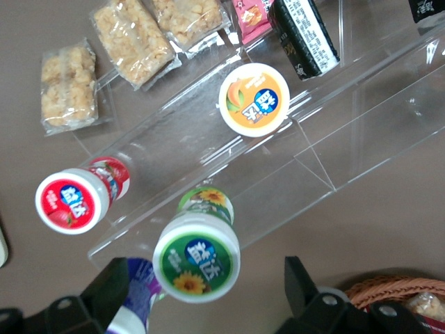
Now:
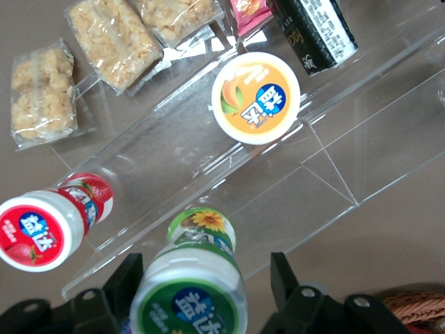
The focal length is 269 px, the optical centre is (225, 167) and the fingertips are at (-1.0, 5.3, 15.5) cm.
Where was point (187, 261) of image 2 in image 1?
[197, 221]
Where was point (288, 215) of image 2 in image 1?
[279, 197]
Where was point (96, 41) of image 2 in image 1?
[117, 42]
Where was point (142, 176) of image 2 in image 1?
[155, 161]
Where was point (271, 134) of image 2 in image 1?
[265, 129]
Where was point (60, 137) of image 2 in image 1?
[84, 125]
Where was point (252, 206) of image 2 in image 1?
[248, 189]
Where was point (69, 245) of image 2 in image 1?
[99, 213]
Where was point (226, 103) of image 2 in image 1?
[230, 102]
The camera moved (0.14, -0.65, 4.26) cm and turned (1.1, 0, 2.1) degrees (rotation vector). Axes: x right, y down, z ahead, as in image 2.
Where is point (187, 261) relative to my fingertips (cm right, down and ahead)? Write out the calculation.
In image 1: (197, 221)
Lens distortion: small
Without the rotation = (197, 221) rotated by (-1.1, 0, -2.1) degrees = (199, 227)
Shift in y = 227 - 261 = -34 px
Pixels from centre = 227 - 167 = 60 px
Depth = (focal length · move down - pixels from centre · move ahead) / shift = (269 · (-0.65) - 60 · 4.26) / (-34) = (-174.85 - 255.6) / (-34) = -430.45 / (-34) = 12.7 cm
Right of the camera = (x - centre x) · depth / focal length = (187 - 225) · 12.7 / 269 = -1.8 cm
Down from the camera = (y - centre y) · depth / focal length = (261 - 167) · 12.7 / 269 = 4.4 cm
From the fingertips = (right, down, depth) - fingertips = (-1.8, 4.4, 12.7) - (-1.0, 5.3, 15.5) = (-0.8, -0.9, -2.8) cm
Between the fingers? maybe
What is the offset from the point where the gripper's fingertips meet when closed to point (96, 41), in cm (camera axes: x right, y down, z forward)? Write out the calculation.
In image 1: (117, 42)
Lens distortion: small
Without the rotation = (117, 42) rotated by (-1.1, 0, -2.1) degrees = (114, 52)
Shift in x = 114 - 96 = 18 px
Pixels from centre = 114 - 225 = -111 px
Depth = (focal length · move right - pixels from centre · move ahead) / shift = (269 · 0.14 - (-111) · 4.26) / 18 = (37.66 - (-472.86)) / 18 = 510.52 / 18 = 28.4 cm
Right of the camera ≈ -13.8 cm
Down from the camera ≈ -13.5 cm
From the fingertips = (right, down, depth) - fingertips = (-13.8, -13.5, 28.4) - (-1.0, 5.3, 15.5) = (-12.8, -18.8, 12.9) cm
Between the fingers? no
